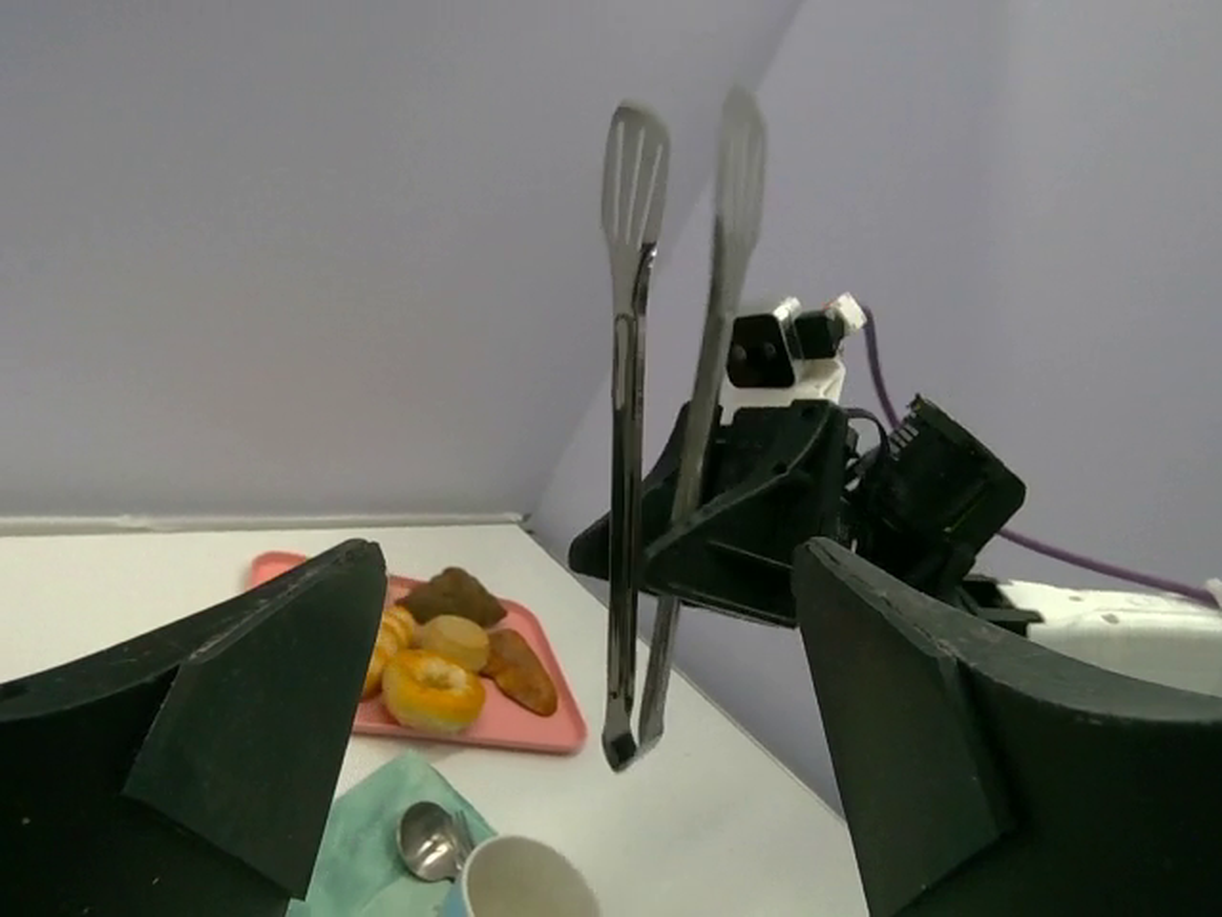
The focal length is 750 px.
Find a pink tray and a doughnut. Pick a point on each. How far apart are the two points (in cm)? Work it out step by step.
Pink tray: at (541, 730), depth ≈ 68.5 cm
Doughnut: at (432, 692), depth ≈ 58.6 cm
Offset across the image ≈ 9.9 cm
Depth offset = 68.5 - 58.6 = 9.9 cm
Straight-line distance = √(offset across the image² + depth offset²) = √(9.9² + 9.9²) = 14.0 cm
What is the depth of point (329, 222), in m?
0.660
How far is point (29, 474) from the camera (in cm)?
60.3
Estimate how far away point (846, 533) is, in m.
0.342
